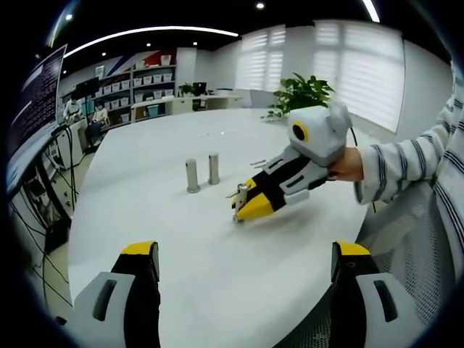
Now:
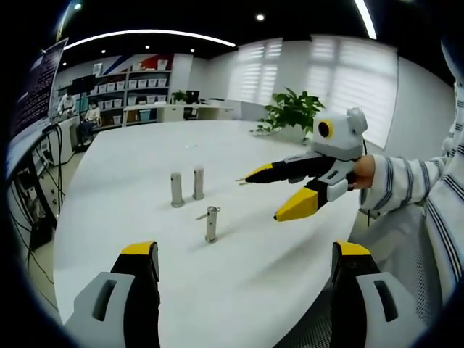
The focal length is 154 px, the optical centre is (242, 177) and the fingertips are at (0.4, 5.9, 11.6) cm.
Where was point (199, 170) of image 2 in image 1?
[214, 155]
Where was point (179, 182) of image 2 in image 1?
[195, 169]
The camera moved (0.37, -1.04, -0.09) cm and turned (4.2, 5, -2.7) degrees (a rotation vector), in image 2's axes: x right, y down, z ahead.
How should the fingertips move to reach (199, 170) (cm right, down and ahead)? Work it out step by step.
In image 1: (214, 155)
Lens distortion: small
Corrected for the turn = (214, 155) rotated by (-4.2, -5, 2.7) degrees = (201, 164)
Shift in y = 164 - 170 = -6 px, too small to triangulate
Estimated depth: about 28.0 cm
Right of the camera = (x - centre x) * depth / focal length = (199 - 242) * 28.0 / 154 = -7.8 cm
Down from the camera = (y - centre y) * depth / focal length = (170 - 177) * 28.0 / 154 = -1.3 cm
From the fingertips = (right, down, depth) - fingertips = (-7.8, -1.3, 28.0) - (0.4, 5.9, 11.6) = (-8.2, -7.2, 16.4) cm
Between the fingers? no
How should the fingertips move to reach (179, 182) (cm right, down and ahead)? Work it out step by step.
In image 1: (195, 169)
Lens distortion: small
Corrected for the turn = (195, 169) rotated by (-4.2, -5, 2.7) degrees = (180, 178)
Shift in y = 178 - 182 = -4 px, too small to triangulate
Estimated depth: about 25.8 cm
Right of the camera: about -11.1 cm
Down from the camera: about 0.9 cm
From the fingertips = (right, down, depth) - fingertips = (-11.1, 0.9, 25.8) - (0.4, 5.9, 11.6) = (-11.5, -5.0, 14.2) cm
Between the fingers? no
